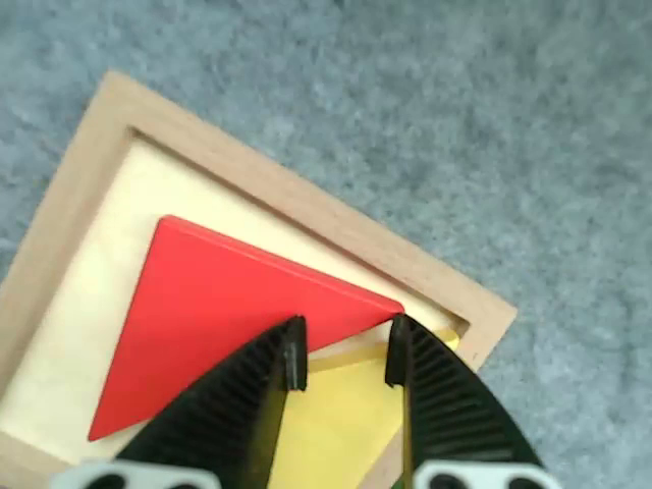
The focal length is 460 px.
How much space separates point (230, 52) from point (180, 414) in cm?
8.7

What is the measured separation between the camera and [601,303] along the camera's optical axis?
132 mm

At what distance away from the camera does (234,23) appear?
0.381 feet

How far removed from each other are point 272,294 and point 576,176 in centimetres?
8.7

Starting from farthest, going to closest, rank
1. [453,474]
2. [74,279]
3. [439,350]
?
[74,279] → [439,350] → [453,474]

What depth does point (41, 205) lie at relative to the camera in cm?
11.8

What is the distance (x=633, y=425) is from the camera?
14.0 cm

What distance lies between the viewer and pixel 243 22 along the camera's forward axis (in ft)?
0.38

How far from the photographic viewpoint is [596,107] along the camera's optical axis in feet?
0.40

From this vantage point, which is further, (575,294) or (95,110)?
(575,294)

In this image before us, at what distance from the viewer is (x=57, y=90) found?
0.12m

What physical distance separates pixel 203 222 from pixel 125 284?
0.091 feet

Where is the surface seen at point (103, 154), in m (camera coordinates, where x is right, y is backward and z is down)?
(-0.059, -0.117, -0.023)

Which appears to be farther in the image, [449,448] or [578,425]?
[578,425]

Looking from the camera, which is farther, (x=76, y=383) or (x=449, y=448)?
(x=76, y=383)

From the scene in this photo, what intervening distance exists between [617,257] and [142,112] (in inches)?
5.20

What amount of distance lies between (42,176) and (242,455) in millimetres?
94

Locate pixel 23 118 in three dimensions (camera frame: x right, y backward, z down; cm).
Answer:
(-8.2, -11.9, -3.3)

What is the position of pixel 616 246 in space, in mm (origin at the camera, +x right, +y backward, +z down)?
(78, -129, 0)

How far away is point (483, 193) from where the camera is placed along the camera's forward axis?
12.5 centimetres

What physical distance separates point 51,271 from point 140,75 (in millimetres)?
57

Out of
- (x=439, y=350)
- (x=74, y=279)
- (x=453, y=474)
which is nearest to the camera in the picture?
(x=453, y=474)

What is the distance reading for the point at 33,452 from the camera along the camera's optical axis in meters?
0.13
